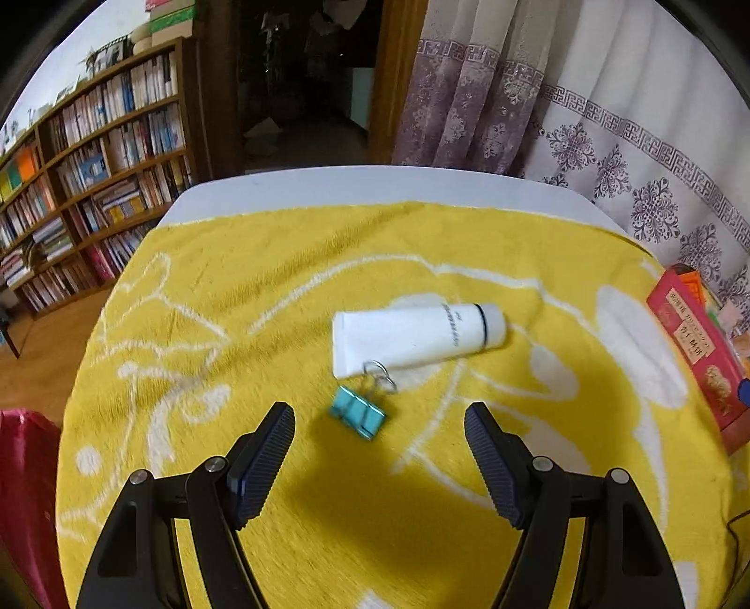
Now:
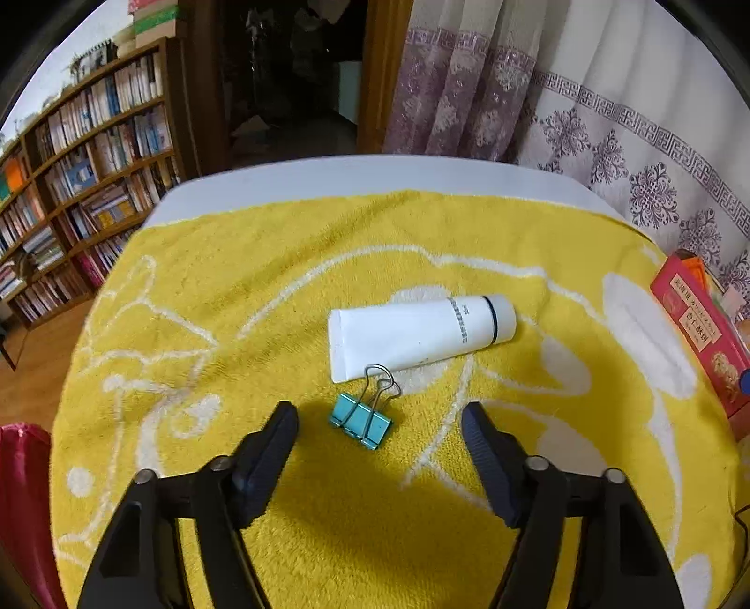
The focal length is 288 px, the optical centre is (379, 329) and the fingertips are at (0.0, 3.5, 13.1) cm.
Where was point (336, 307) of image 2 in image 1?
[340, 309]
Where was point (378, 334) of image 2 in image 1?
[377, 335]
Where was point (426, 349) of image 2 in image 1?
[420, 351]
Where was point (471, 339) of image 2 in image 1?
[462, 344]
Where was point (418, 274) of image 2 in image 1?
[417, 282]
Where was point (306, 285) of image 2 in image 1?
[313, 288]
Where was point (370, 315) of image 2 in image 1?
[370, 318]
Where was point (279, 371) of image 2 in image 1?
[285, 365]
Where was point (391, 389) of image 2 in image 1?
[387, 386]
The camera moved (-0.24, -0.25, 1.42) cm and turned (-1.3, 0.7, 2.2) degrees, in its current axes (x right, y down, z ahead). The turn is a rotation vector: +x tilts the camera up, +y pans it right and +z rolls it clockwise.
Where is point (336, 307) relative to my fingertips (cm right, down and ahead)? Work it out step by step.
Match in image 1: (340, 309)
Lens distortion: small
Corrected for the turn = (340, 309) rotated by (1.3, -0.7, -2.2) degrees = (335, 304)
Shift in y = 304 - 307 = -3 px, too small to triangulate
Depth ~ 16.8 cm
Right of the camera = (x - centre x) * depth / focal length = (336 - 379) * 16.8 / 288 = -2.5 cm
Down from the camera = (y - centre y) * depth / focal length = (307 - 329) * 16.8 / 288 = -1.3 cm
Offset = (right, down, depth) - fingertips = (-2.5, -1.3, 16.8) - (0.0, 3.5, 13.1) = (-2.5, -4.8, 3.7) cm
Between the fingers? no
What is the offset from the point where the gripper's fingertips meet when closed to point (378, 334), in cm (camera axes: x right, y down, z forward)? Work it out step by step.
Match in image 1: (377, 335)
Lens distortion: small
Corrected for the turn = (377, 335) rotated by (1.3, -0.7, -2.2) degrees = (374, 329)
Shift in y = 329 - 334 = -5 px, too small to triangulate
Depth ~ 14.8 cm
Right of the camera = (x - centre x) * depth / focal length = (378 - 379) * 14.8 / 288 = -0.1 cm
Down from the camera = (y - centre y) * depth / focal length = (334 - 329) * 14.8 / 288 = 0.3 cm
Offset = (right, down, depth) - fingertips = (-0.1, 0.3, 14.8) - (0.0, 3.5, 13.1) = (-0.1, -3.2, 1.7) cm
Between the fingers? no
